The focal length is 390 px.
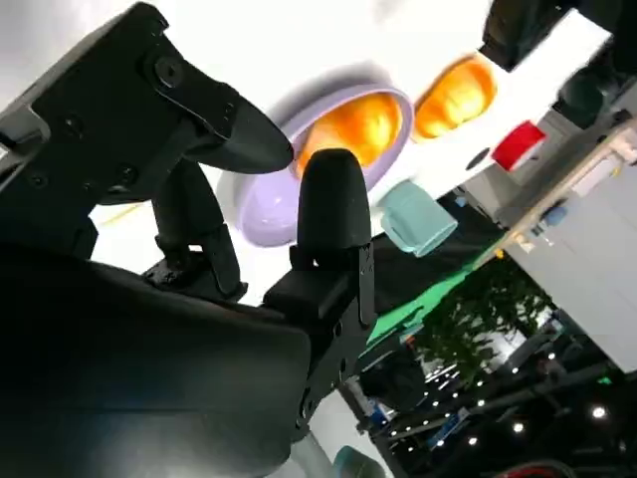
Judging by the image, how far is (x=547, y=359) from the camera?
4.077 m

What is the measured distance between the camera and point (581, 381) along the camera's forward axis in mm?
3827

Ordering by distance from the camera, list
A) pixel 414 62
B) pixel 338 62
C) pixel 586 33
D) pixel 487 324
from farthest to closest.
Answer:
pixel 487 324
pixel 586 33
pixel 414 62
pixel 338 62

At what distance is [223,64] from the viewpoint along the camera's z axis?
218 millimetres

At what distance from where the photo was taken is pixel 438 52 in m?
0.353

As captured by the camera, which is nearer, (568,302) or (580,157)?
(580,157)

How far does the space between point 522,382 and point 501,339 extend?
26.79 inches

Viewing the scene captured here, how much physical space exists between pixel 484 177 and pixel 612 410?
306.5 centimetres

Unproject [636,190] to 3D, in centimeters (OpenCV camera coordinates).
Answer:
(144.0, -23.7, 174.8)

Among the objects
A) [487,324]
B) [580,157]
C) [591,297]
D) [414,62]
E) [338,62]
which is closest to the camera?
[338,62]

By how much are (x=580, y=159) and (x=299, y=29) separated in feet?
6.107

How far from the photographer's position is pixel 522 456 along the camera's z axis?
154.16 inches

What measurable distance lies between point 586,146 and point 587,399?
320.3 cm

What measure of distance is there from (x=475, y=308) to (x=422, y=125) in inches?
144.78

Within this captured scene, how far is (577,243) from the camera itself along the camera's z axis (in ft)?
6.792

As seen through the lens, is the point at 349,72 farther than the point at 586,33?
No

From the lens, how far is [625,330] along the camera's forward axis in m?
2.043

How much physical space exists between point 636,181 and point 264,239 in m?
2.027

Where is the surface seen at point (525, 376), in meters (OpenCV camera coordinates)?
(2.219, 1.444, 4.160)

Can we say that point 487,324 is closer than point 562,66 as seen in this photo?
No

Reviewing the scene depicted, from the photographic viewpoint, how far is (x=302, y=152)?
0.330 metres

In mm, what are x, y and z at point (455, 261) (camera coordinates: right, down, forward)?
(395, 54, 1128)

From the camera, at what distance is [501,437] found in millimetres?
4090
